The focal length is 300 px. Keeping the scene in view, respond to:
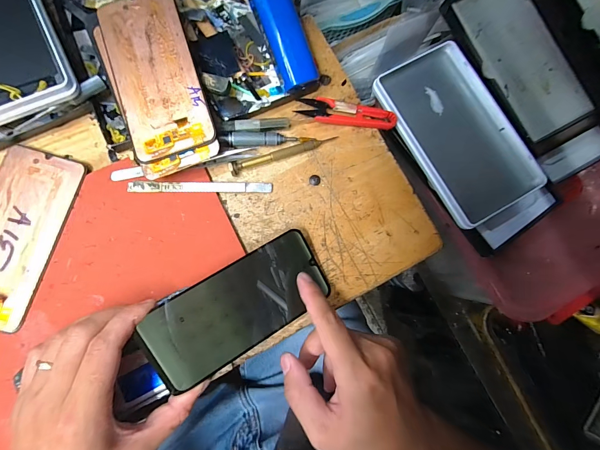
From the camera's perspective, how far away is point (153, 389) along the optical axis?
9.56 inches

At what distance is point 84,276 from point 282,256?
0.17m

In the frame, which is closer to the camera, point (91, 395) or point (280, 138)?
point (91, 395)

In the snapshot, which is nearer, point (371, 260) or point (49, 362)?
point (49, 362)

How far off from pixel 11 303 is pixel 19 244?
0.163 ft

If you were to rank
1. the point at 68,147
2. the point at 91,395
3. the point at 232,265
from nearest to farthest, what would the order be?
1. the point at 91,395
2. the point at 232,265
3. the point at 68,147

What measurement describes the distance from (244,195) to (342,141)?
0.11 m

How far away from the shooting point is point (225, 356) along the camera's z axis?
24.9 centimetres

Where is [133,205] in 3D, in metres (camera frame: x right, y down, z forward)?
(-0.149, -0.017, 0.272)

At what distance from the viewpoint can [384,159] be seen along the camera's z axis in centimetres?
29.9

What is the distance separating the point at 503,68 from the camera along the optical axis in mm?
314

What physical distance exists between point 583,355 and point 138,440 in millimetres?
484

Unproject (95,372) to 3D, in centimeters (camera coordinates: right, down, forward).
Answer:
(-13.1, 9.5, 19.4)

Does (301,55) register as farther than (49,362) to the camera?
Yes

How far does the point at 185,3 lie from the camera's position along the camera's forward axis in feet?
0.97

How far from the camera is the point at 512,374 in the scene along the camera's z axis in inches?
14.94

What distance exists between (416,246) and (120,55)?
1.039 ft

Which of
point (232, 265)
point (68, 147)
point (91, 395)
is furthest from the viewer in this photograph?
point (68, 147)

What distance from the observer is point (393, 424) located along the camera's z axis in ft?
0.69

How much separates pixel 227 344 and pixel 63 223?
7.06 inches

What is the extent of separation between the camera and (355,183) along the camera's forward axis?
294 mm

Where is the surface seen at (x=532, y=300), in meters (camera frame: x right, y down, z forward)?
(0.241, 0.078, 0.313)

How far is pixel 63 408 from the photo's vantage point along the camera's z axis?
7.35 inches
